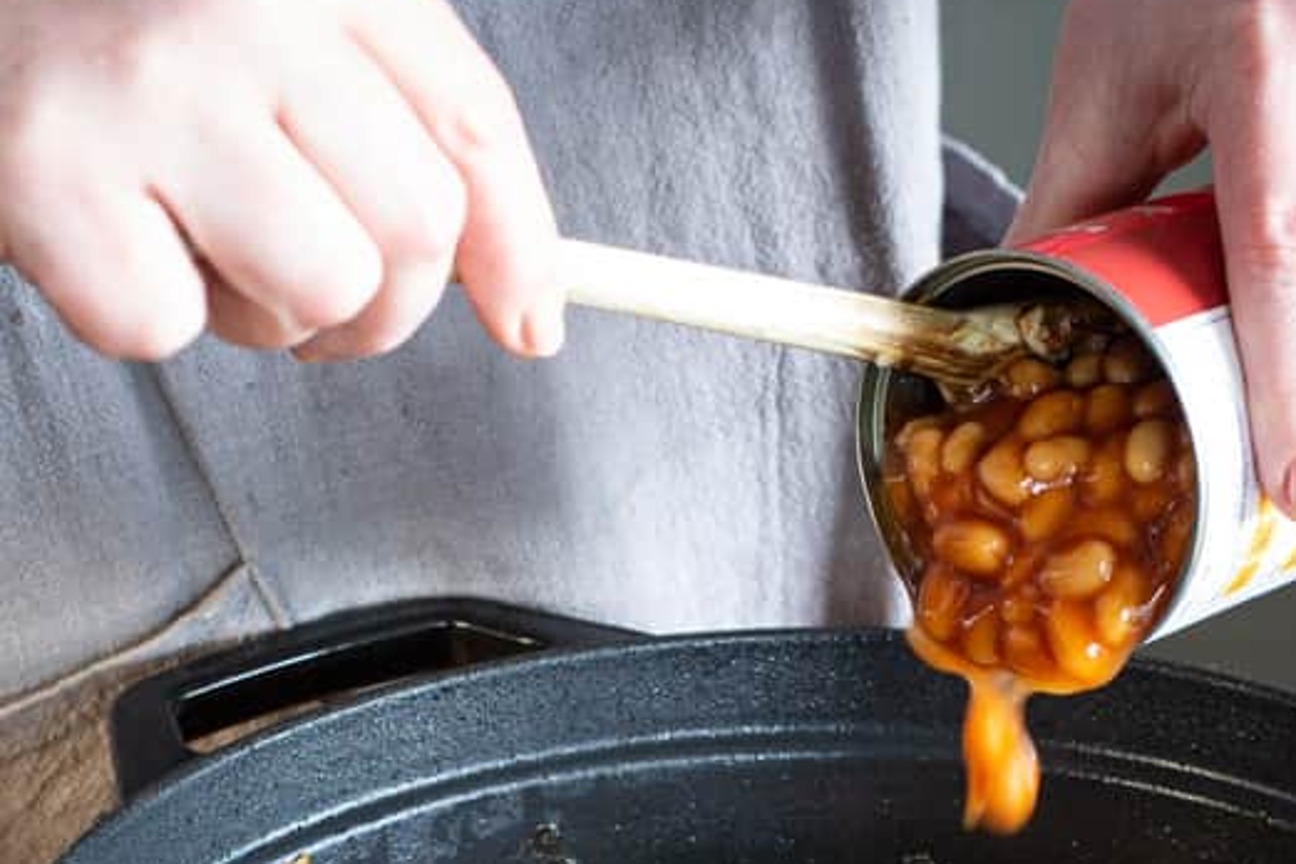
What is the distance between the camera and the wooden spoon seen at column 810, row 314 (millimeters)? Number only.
745
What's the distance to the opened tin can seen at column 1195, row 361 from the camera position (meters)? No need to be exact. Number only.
0.74
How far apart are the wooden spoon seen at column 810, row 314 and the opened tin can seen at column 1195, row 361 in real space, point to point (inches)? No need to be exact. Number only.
3
